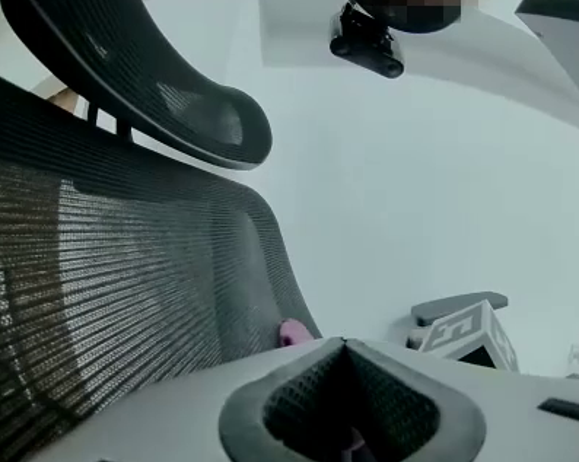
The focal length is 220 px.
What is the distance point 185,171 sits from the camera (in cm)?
24.3

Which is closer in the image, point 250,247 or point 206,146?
point 206,146

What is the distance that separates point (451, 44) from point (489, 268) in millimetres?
683

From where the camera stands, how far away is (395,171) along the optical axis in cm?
46.3

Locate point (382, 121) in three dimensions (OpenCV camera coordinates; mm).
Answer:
(216, -269, 466)

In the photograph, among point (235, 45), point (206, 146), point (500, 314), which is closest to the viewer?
point (206, 146)

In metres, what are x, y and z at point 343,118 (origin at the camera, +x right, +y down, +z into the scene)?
(0.120, -0.270, 0.479)

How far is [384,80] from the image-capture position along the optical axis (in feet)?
1.520

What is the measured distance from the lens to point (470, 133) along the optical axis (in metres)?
0.430

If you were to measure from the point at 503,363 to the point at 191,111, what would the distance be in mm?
322

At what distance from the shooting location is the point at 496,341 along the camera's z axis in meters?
0.094

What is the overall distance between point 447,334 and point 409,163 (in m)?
0.439

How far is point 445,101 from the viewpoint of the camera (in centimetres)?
43.9

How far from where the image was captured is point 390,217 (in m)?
0.466

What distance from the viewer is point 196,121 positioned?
0.659ft

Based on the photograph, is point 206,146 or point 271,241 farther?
point 271,241

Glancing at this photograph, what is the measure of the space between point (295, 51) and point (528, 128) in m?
0.740

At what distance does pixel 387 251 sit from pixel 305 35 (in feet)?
2.026

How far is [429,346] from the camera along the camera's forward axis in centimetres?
13.4

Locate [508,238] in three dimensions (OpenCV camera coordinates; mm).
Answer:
(587, 19, 416)

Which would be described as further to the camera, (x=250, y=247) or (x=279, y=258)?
(x=279, y=258)

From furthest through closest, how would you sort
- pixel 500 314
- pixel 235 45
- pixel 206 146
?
pixel 500 314, pixel 235 45, pixel 206 146

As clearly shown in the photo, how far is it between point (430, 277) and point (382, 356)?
48.2cm
